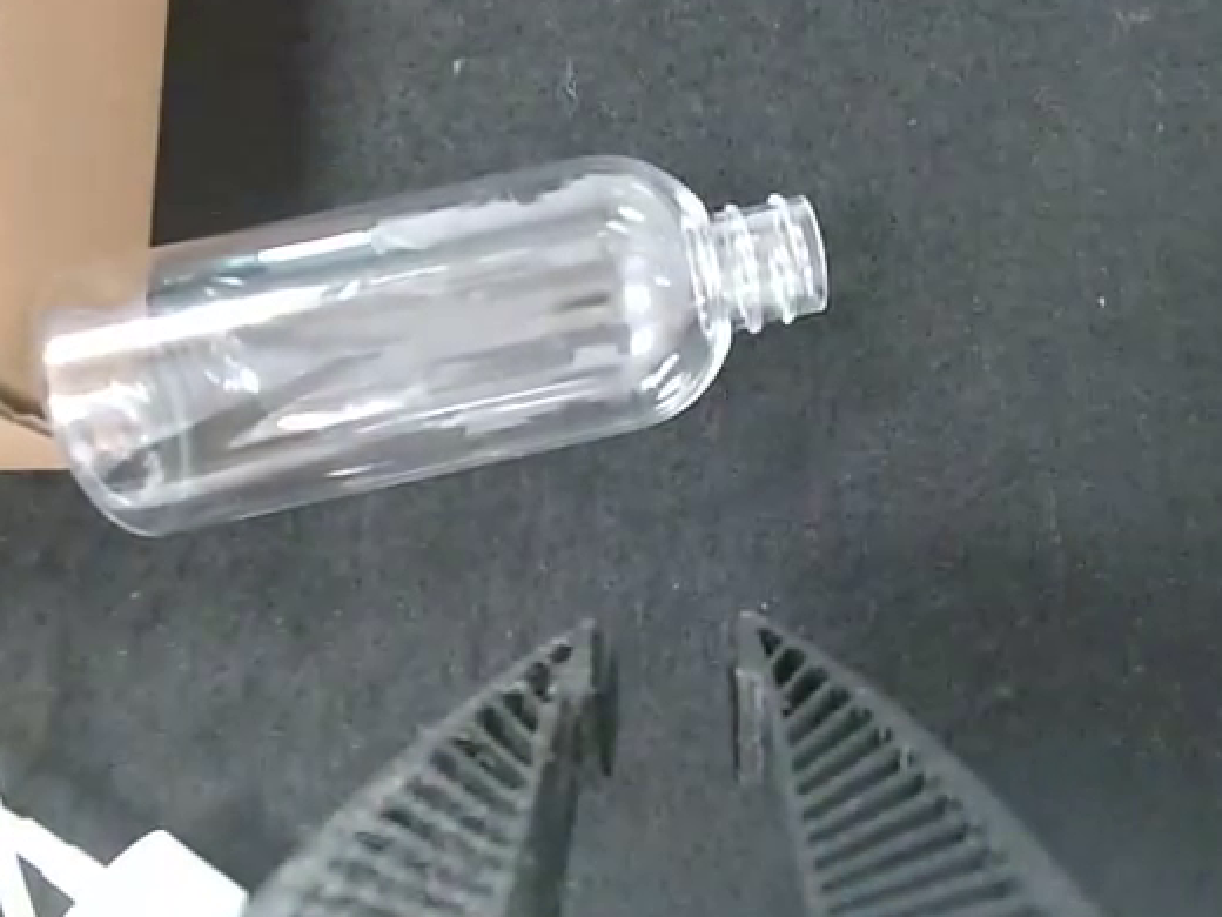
- Across the image, toward the box at 59,158, which way does the bottle need to go? Left or right?
- left
- Relative to the photo, should the bottle be pushed down or up so it arrives at the box at 59,158?
- up
- With the gripper fingers opening to 85 mm, is the bottle narrow enough to fit between them?
- yes
